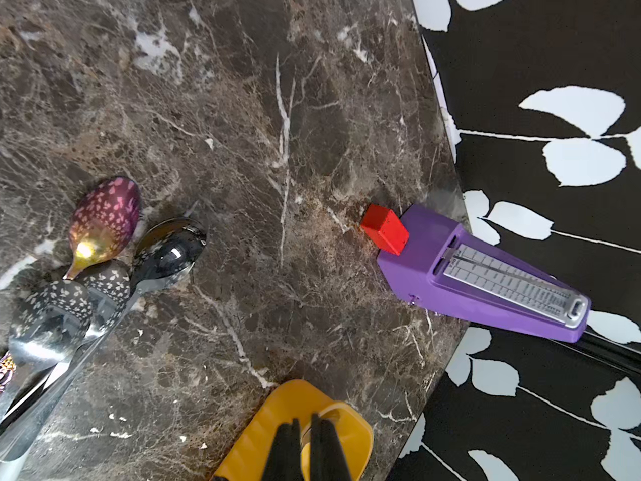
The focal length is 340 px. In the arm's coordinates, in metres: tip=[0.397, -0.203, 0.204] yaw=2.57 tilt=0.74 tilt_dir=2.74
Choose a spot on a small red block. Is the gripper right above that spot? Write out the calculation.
Small red block: pixel (383, 226)
Where the gripper would land: (116, 255)
Offset right in the image ≈ 0.258 m
Offset up in the image ≈ -0.030 m, ignoring height (the point only appears above the landing spot because of the viewpoint)
Image right, in the arm's axes = (cos(yaw), sin(yaw)) = (cos(2.57), sin(2.57)) = (-0.841, 0.541)
Image up, in the arm's axes = (-sin(yaw), cos(yaw)) = (-0.541, -0.841)
Move = offset right × image right + offset up × image up = 0.258 × (-0.841, 0.541) + (-0.030) × (-0.541, -0.841) = (-0.201, 0.165) m
Target = tip + move = (0.397, -0.203) + (-0.201, 0.165) = (0.196, -0.038) m
Distance to move = √((-0.201)² + 0.165²) = 0.260 m
Lined up (within 0.02 m)? 0.260 ≥ 0.02, so no
